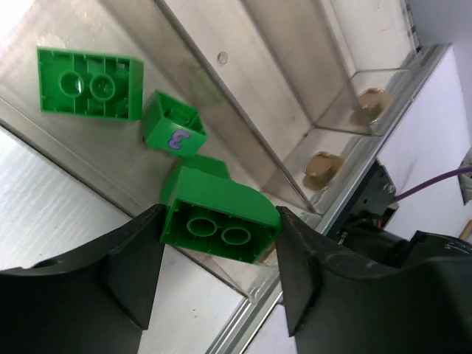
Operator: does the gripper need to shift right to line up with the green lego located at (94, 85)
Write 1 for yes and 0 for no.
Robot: 0
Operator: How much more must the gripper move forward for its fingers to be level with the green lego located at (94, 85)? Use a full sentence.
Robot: Projected onto the approach axis, the distance from the fingertips to the green lego located at (94, 85) comes to 4.8 cm.
